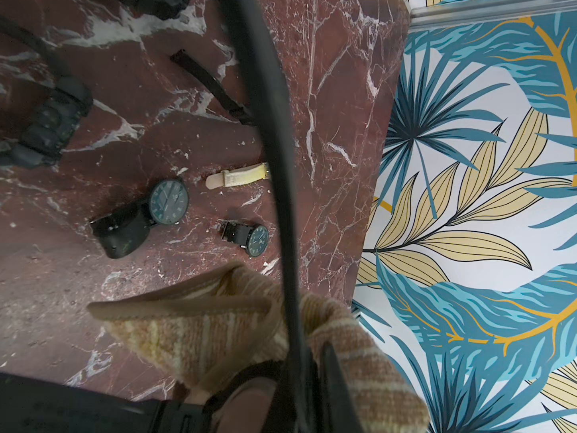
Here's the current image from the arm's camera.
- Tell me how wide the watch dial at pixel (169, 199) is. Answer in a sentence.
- A gripper closing on the watch dial at pixel (169, 199) needs an opening of about 34 mm.
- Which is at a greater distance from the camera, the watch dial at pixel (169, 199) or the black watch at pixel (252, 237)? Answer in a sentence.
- As for the watch dial at pixel (169, 199) and the black watch at pixel (252, 237), the farther away is the black watch.
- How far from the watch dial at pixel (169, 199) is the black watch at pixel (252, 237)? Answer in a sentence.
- The direct distance between the black watch at pixel (252, 237) and the watch dial at pixel (169, 199) works out to 116 mm.
